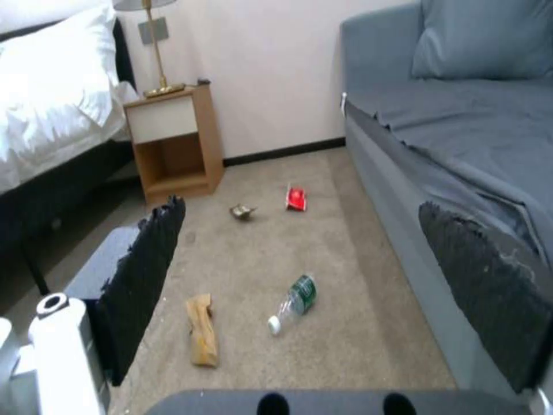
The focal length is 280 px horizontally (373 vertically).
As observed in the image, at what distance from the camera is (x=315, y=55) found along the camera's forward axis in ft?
5.703

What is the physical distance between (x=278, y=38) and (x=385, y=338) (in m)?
1.479

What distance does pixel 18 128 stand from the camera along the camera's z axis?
3.104 feet

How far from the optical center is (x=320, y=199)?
1335 millimetres

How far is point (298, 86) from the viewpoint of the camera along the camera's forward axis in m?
1.796

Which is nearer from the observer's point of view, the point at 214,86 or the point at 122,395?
the point at 122,395

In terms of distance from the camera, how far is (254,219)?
1.284 m

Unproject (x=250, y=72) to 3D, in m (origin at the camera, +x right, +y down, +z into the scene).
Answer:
(-0.172, -0.650, 1.788)

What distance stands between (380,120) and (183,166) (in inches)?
53.91

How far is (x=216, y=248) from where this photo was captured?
3.745 feet

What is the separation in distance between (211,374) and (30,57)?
5.919ft

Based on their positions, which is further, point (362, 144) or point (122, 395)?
point (362, 144)

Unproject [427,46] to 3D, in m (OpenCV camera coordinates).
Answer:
(0.759, -0.614, 1.405)

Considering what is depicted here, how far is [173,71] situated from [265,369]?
1.626 metres

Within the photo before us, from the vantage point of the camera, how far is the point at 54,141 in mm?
1078

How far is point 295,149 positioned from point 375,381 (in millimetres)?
1433

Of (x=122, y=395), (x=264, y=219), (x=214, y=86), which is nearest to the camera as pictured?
(x=122, y=395)

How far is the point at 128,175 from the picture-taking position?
1.988 m

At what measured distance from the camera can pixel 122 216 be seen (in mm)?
1566

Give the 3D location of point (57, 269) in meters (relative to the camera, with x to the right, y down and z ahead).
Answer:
(-0.963, 0.201, 1.212)

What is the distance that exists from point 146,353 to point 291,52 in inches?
58.56

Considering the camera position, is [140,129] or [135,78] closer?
[140,129]

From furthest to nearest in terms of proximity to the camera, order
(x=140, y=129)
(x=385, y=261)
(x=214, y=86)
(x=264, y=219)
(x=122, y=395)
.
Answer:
(x=214, y=86) > (x=140, y=129) > (x=264, y=219) > (x=385, y=261) > (x=122, y=395)
